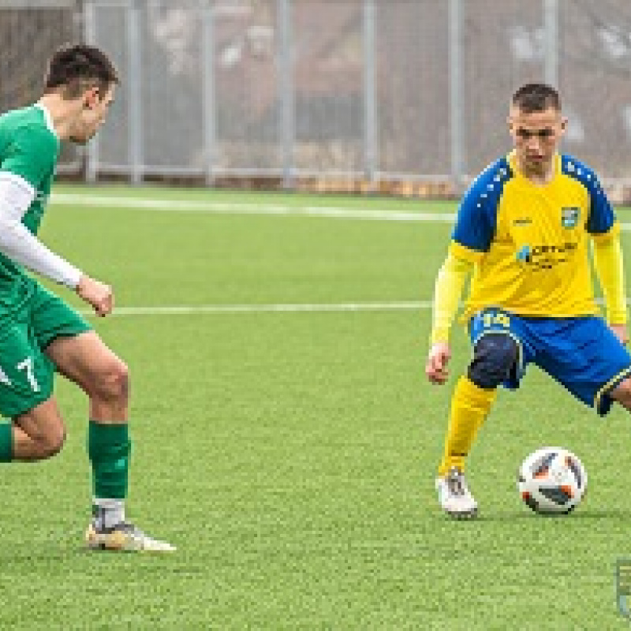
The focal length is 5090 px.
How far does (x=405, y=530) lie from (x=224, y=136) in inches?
2008

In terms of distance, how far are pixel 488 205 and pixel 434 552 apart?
2.14 m

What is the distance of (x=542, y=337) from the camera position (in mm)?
19268

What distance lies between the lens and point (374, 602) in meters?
15.7

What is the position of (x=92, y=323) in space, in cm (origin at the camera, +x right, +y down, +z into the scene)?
(-152, 6, 3465)

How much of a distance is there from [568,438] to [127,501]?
11.9 feet

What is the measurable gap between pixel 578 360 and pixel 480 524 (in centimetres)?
89

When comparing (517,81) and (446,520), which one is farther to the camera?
(517,81)

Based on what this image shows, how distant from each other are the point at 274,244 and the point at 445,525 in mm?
30013

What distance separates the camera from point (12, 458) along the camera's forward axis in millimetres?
17738

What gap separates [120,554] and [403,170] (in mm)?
45793

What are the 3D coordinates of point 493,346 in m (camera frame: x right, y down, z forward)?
(0.66, 0.12, 18.89)

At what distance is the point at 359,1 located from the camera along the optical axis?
65074 millimetres

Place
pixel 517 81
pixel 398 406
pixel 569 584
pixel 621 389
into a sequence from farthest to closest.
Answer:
pixel 517 81 > pixel 398 406 > pixel 621 389 > pixel 569 584

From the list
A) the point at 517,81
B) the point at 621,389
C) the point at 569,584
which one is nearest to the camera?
the point at 569,584

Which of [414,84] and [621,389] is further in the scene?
[414,84]

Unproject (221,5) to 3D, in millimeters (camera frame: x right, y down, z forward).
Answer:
(-1290, -4248, 69665)

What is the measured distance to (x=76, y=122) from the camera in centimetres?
1740

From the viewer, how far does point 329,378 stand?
1108 inches

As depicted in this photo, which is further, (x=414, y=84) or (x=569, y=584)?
(x=414, y=84)

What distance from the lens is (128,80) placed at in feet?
236

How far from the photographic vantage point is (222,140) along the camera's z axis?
69.3m

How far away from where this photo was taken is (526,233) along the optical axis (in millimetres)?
19283
